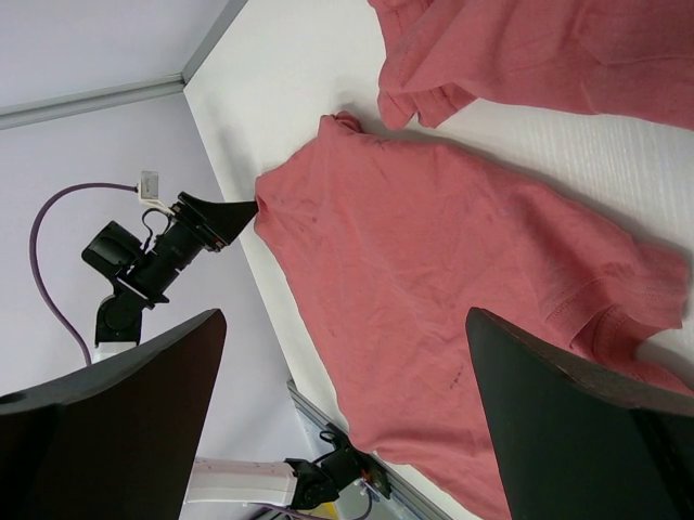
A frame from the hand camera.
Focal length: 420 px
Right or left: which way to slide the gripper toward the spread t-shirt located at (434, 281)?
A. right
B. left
A
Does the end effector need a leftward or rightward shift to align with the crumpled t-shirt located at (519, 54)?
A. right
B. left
A
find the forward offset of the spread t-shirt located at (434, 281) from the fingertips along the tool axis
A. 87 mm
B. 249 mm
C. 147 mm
C
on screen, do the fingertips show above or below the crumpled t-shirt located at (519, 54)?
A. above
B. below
B
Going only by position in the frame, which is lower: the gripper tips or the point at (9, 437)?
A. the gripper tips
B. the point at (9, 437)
B
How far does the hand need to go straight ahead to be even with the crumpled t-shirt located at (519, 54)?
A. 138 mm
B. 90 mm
A
